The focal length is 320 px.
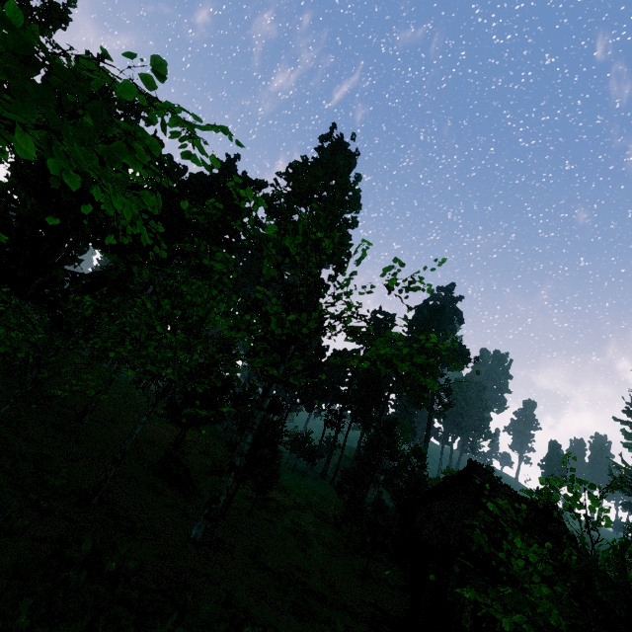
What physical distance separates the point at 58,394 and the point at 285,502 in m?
21.8

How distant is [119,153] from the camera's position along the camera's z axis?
1.79m

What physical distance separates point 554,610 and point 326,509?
3253cm

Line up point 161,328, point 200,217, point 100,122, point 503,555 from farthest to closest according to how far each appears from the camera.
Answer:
point 200,217, point 161,328, point 503,555, point 100,122

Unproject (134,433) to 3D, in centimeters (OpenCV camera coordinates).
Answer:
(-593, 383, 1034)

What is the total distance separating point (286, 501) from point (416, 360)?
22575mm

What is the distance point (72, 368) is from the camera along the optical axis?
979 cm

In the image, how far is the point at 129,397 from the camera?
105 ft

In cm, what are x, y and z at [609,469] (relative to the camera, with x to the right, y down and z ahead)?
(6647, 3474, 7150)

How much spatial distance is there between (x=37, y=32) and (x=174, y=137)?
0.96m

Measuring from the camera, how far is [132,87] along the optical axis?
8.01 feet

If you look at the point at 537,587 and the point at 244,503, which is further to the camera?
the point at 244,503

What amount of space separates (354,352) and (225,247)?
3371 centimetres

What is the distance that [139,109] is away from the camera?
3950 centimetres

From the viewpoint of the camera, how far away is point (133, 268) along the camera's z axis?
21406 millimetres

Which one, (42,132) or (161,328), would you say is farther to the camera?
(161,328)

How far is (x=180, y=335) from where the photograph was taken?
765 inches

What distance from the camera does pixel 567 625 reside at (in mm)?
1420

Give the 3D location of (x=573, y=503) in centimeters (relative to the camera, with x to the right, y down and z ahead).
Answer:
(455, 331, 559)

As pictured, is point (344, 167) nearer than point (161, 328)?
No

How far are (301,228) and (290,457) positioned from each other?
219 feet

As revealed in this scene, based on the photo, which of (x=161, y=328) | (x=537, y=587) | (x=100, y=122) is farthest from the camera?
(x=161, y=328)

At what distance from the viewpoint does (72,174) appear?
2.06 m
